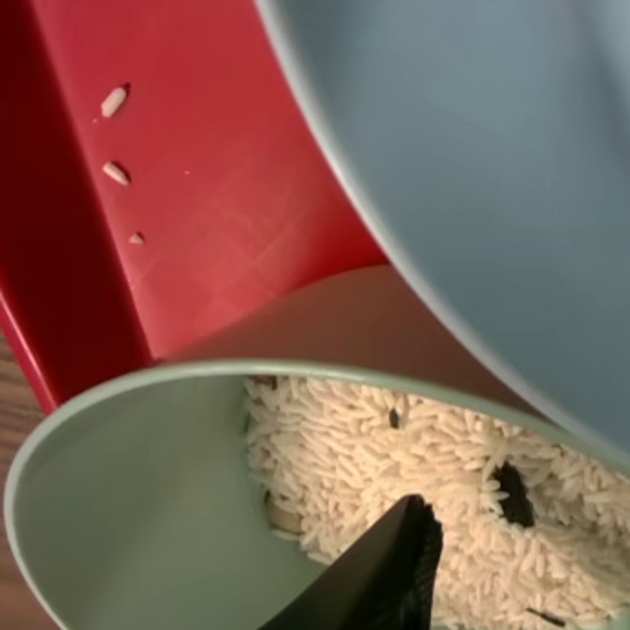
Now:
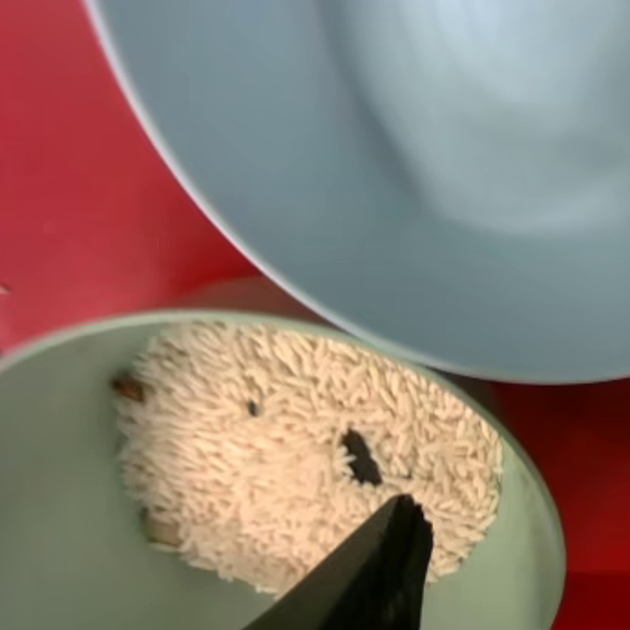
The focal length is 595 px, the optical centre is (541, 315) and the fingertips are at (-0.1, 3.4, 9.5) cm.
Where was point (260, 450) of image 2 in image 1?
[397, 462]
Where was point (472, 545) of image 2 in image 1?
[624, 606]
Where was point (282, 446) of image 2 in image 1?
[423, 464]
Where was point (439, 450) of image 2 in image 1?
[609, 501]
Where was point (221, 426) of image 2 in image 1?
[357, 429]
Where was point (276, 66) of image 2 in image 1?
out of view
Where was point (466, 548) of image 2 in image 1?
[618, 609]
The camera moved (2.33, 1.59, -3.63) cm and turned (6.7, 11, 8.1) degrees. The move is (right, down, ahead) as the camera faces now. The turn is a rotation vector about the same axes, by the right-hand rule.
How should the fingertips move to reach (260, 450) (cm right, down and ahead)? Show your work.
Match in image 1: (397, 462)
Lens distortion: small
Corrected for the turn = (397, 462) rotated by (-6.7, -11, -8.1) degrees = (291, 581)
Parallax in y = 581 - 450 = 131 px
Pixels from centre = 581 - 315 = 266 px
Depth = (focal length × move down - pixels from centre × move ahead) / parallax = (595 × 1.59 - 266 × (-3.63)) / 131 = (946.05 - (-965.58)) / 131 = 1911.63 / 131 = 14.6 cm
Right of the camera = (x - centre x) × depth / focal length = (260 - 541) × 14.6 / 595 = -6.9 cm
Down from the camera = (y - centre y) × depth / focal length = (450 - 315) × 14.6 / 595 = 3.3 cm
Offset = (right, down, depth) - fingertips = (-6.9, 3.3, 14.6) - (-0.1, 3.4, 9.5) = (-6.8, -0.1, 5.1) cm
Between the fingers? no
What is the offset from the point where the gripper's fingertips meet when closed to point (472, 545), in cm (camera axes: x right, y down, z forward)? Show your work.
Match in image 1: (624, 606)
Lens distortion: small
Corrected for the turn = (624, 606) rotated by (-6.7, -11, -8.1) degrees = (558, 685)
Parallax in y = 685 - 545 = 140 px
Pixels from centre = 685 - 315 = 370 px
Depth = (focal length × move down - pixels from centre × move ahead) / parallax = (595 × 1.59 - 370 × (-3.63)) / 140 = (946.05 - (-1343.1)) / 140 = 2289.15 / 140 = 16.4 cm
Right of the camera = (x - centre x) × depth / focal length = (472 - 541) × 16.4 / 595 = -1.9 cm
Down from the camera = (y - centre y) × depth / focal length = (545 - 315) × 16.4 / 595 = 6.3 cm
Offset = (right, down, depth) - fingertips = (-1.9, 6.3, 16.4) - (-0.1, 3.4, 9.5) = (-1.8, 2.9, 6.9) cm
Between the fingers? no
